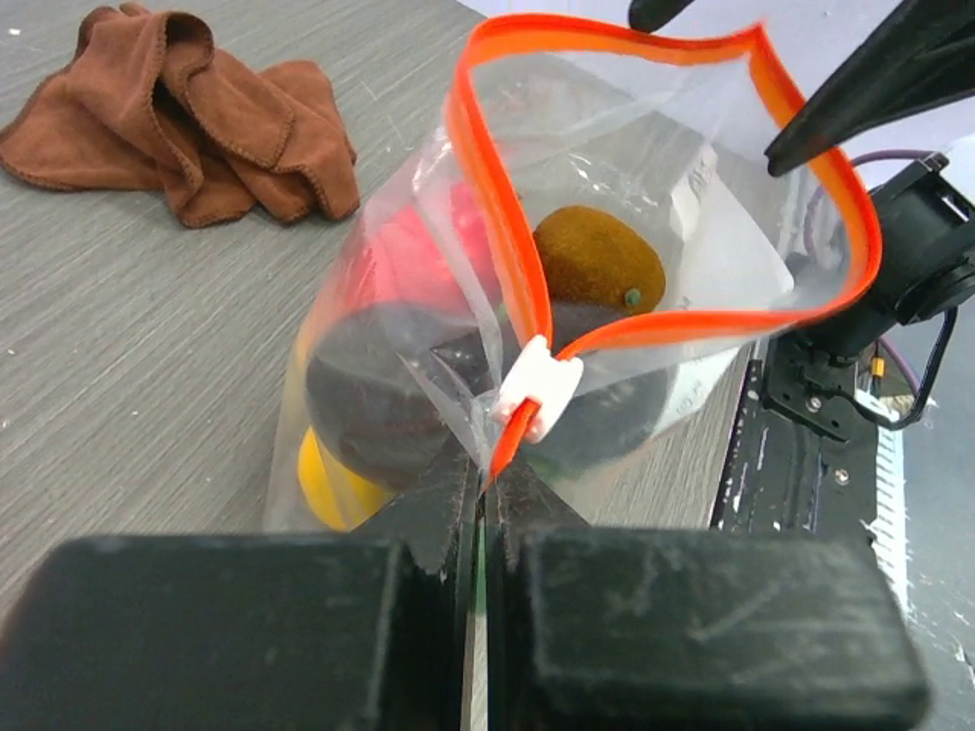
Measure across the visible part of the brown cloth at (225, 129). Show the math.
True size ≈ 21.8 cm
Opposite edges: (45, 82), (353, 163)
Apparent size = √((353 - 45)² + (163 - 82)²) = 318 px
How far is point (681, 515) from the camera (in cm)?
36.0
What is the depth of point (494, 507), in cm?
9.1
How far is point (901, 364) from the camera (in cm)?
50.8
